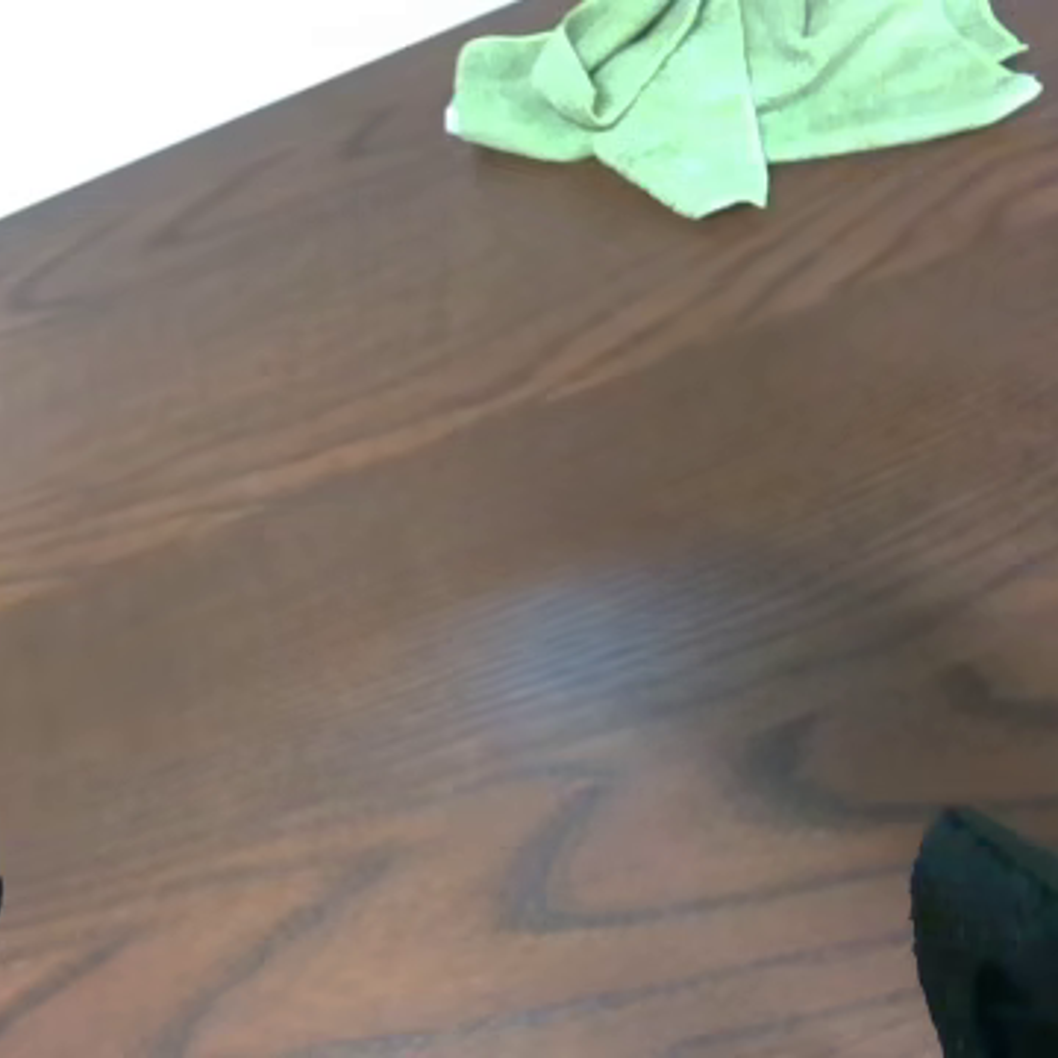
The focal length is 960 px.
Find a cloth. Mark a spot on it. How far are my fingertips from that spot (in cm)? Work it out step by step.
Where the fingertips would meet: pixel (442, 875), depth ~ 9.5 cm
Cloth: pixel (683, 89), depth ~ 48.8 cm
Forward = object depth - fingertip depth = 48.8 - 9.5 = 39.3 cm
Right of the fingertips ~ 12.3 cm
Down from the fingertips ~ -25.9 cm
Total distance = sqrt(forward**2 + right**2 + down**2) = sqrt(39.3**2 + 12.3**2 + (-25.9)**2) = 48.6 cm
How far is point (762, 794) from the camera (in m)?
0.327
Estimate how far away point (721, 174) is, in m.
0.472
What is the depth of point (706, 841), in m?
0.324
